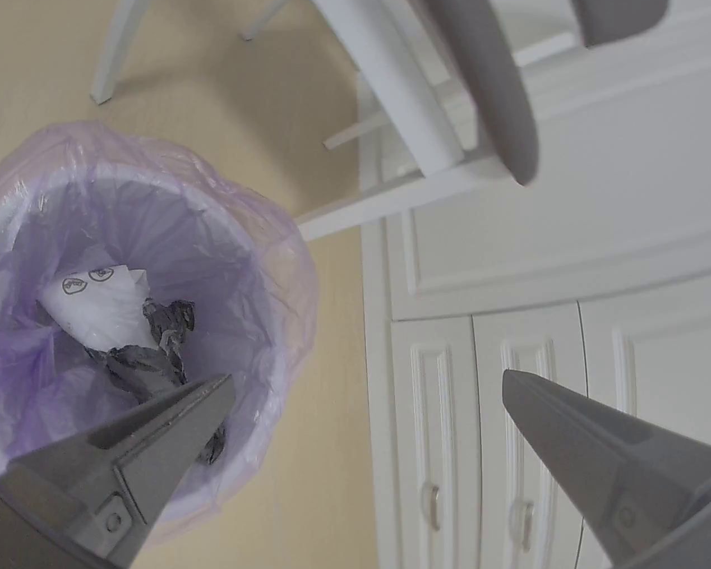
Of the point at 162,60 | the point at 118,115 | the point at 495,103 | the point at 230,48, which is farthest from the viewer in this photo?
the point at 230,48

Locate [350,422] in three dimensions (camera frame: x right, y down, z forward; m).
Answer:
(-0.012, 0.300, 0.613)

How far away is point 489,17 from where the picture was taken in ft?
0.376

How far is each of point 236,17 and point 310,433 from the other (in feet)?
2.929

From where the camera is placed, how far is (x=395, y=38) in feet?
0.486

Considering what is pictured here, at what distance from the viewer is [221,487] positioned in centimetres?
17.1

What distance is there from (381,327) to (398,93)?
523mm

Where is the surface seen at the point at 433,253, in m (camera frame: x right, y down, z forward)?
(0.158, -0.061, 0.573)

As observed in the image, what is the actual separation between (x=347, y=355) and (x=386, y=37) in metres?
0.582

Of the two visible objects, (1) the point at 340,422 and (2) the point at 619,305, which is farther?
(1) the point at 340,422

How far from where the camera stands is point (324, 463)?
543mm

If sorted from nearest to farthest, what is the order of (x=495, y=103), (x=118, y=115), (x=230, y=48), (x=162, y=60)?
(x=495, y=103) → (x=118, y=115) → (x=162, y=60) → (x=230, y=48)

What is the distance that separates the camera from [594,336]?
14.69 inches

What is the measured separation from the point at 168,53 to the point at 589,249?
0.787m

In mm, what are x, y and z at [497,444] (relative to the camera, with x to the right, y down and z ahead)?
(243, 288, 455)

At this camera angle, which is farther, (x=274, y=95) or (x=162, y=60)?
(x=274, y=95)

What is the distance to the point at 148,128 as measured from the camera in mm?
342

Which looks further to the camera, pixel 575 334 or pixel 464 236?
pixel 464 236

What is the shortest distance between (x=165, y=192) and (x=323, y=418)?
513 mm

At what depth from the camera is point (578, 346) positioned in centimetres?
38.5

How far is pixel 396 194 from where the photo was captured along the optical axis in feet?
0.844

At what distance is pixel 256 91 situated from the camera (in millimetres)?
500
